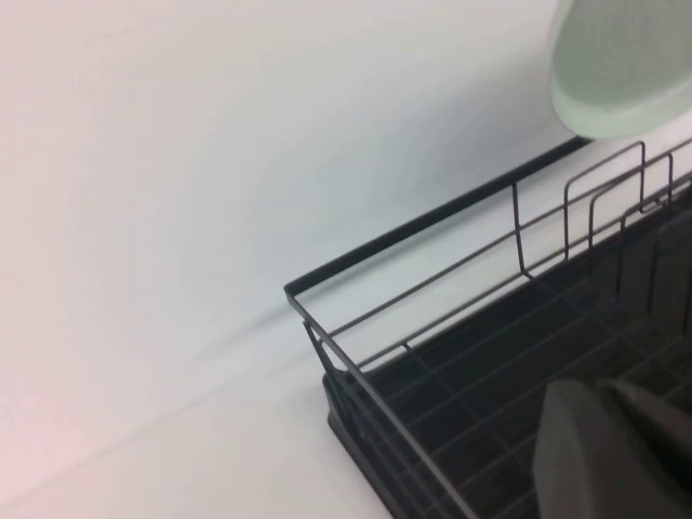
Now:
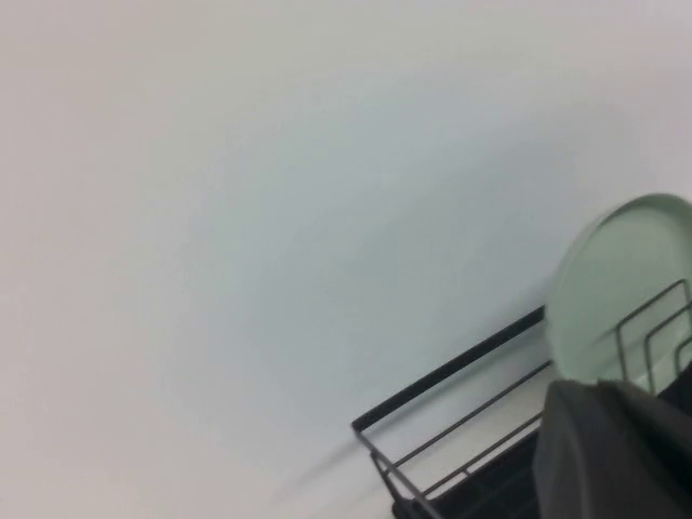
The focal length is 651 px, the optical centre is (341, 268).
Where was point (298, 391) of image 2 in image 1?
[226, 248]
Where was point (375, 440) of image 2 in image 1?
[310, 305]
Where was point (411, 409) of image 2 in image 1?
[352, 276]
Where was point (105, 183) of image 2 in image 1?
out of view
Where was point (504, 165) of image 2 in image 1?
out of view
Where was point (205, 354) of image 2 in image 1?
[112, 194]
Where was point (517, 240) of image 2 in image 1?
[491, 93]
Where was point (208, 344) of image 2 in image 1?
[115, 183]
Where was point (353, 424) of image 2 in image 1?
[286, 287]
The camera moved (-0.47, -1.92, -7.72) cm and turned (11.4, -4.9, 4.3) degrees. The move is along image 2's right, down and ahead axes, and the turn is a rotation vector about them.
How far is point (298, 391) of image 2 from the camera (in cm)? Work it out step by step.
In image 1: (226, 248)
Lens distortion: small
Corrected for the turn = (226, 248) rotated by (-11.4, 4.9, -4.3) degrees = (285, 385)
Parallax in x = 285 - 298 = -13 px
Pixels from centre = 285 - 341 = -56 px
Depth = (focal length * move right - pixels from centre * move ahead) / parallax = (651 * (-0.47) - (-56) * (-7.72)) / (-13) = (-305.97 - 432.32) / (-13) = -738.29 / (-13) = 56.8 cm
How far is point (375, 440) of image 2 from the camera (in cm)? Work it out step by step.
In image 1: (310, 305)
Lens distortion: small
Corrected for the turn = (310, 305) rotated by (-11.4, 4.9, -4.3) degrees = (374, 438)
Parallax in y = 438 - 440 = -2 px, too small to triangulate
Depth by eye ≈ 61.6 cm
